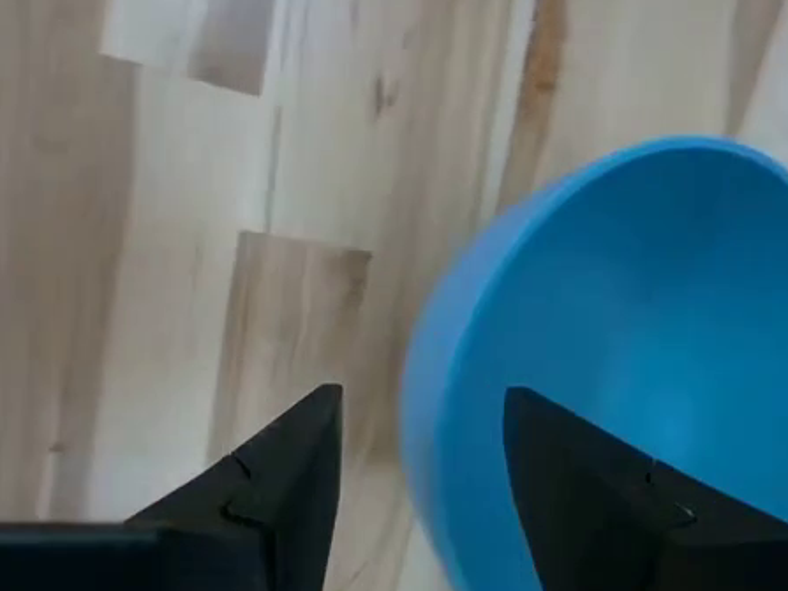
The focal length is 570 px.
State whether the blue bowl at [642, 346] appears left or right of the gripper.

Right.

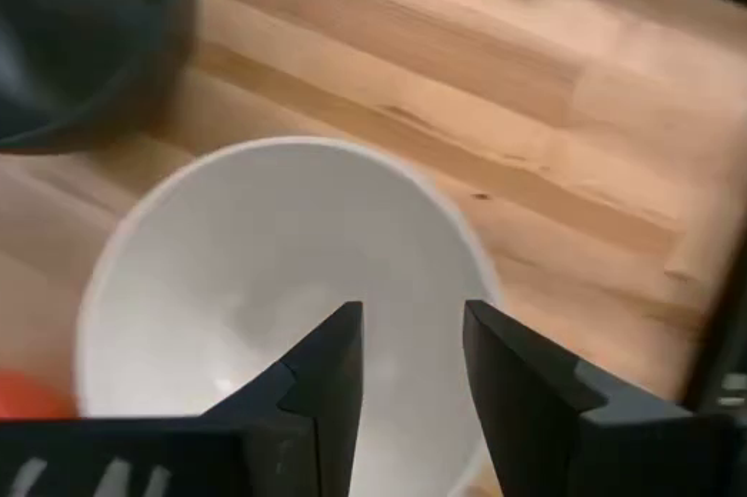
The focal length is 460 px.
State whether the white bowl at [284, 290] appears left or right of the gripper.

Left.

